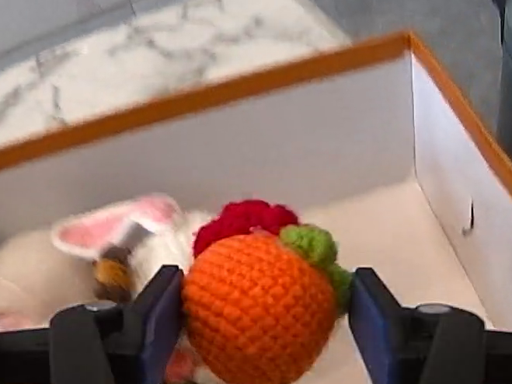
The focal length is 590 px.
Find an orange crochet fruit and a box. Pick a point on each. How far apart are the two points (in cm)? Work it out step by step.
Orange crochet fruit: at (259, 308), depth ~ 11.7 cm
Box: at (363, 136), depth ~ 33.9 cm
Offset across the image ~ 6.8 cm
Depth offset = 33.9 - 11.7 = 22.2 cm
Total distance = sqrt(offset across the image**2 + depth offset**2) = sqrt(6.8**2 + 22.2**2) = 23.2 cm
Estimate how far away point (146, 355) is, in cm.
9.4
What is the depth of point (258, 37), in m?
0.55
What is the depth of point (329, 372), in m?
0.29
